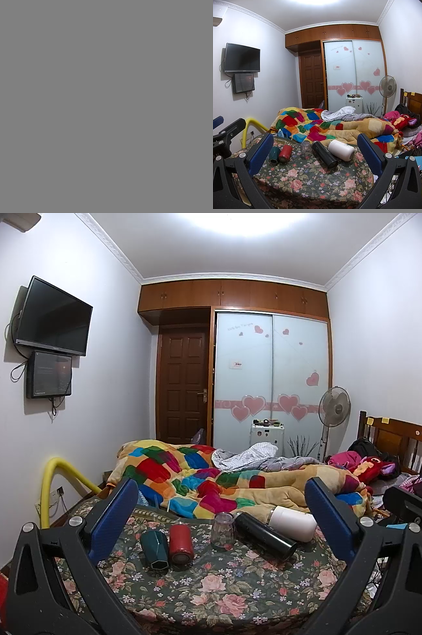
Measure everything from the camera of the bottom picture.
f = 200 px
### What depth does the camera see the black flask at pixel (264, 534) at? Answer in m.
0.45 metres

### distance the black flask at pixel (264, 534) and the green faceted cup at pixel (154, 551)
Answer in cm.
28 centimetres

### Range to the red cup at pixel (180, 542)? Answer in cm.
43 centimetres

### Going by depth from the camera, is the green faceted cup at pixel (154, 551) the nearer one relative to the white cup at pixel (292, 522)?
Yes

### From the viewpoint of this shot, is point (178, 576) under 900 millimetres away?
Yes

